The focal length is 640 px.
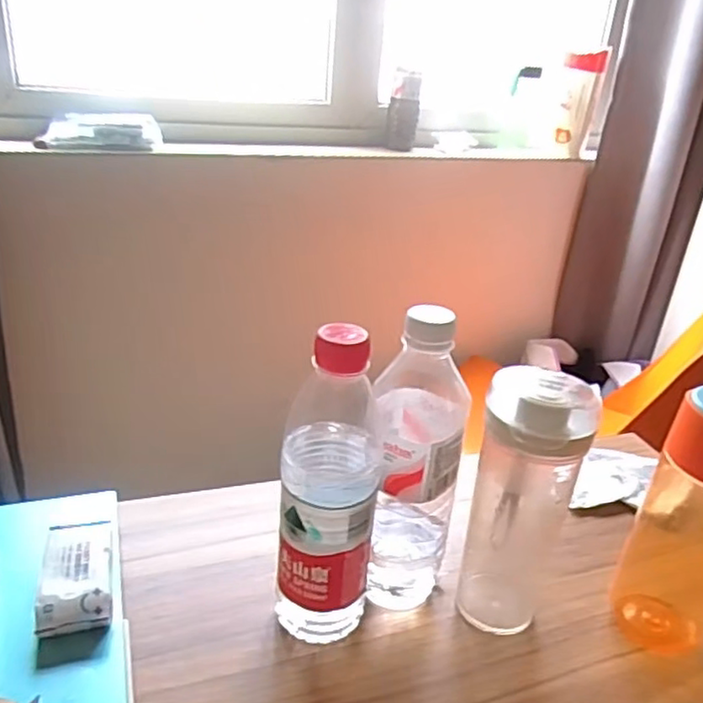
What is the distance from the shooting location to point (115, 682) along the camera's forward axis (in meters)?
0.382

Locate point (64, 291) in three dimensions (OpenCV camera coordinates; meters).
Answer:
(-0.565, -0.118, 1.258)

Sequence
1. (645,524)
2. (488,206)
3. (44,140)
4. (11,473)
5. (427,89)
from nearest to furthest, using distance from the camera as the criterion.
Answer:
(645,524)
(44,140)
(11,473)
(427,89)
(488,206)

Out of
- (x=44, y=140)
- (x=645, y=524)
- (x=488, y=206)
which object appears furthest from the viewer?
(x=488, y=206)

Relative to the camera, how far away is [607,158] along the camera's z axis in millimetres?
1545

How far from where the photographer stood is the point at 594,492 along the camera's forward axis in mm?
610

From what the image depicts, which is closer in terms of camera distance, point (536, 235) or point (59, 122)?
point (59, 122)

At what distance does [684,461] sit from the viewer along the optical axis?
1.343 ft

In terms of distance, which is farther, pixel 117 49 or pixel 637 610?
pixel 117 49

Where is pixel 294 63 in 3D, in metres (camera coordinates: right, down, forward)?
(-0.120, -0.607, 1.347)

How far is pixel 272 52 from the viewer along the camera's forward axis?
1.333 metres

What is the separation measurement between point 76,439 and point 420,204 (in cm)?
94.4

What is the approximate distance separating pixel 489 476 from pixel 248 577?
20.9 centimetres

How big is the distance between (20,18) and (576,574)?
47.95 inches

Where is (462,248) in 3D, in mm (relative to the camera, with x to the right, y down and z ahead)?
(283, -262, 1624)

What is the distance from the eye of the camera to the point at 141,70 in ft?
4.126

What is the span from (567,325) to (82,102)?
1261 millimetres

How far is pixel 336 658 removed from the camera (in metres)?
0.434

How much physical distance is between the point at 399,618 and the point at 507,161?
1298 millimetres

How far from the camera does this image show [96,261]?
50.34 inches

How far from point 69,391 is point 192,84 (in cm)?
67.9

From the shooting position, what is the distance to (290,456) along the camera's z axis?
0.390 metres

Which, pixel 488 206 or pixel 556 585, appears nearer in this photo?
pixel 556 585
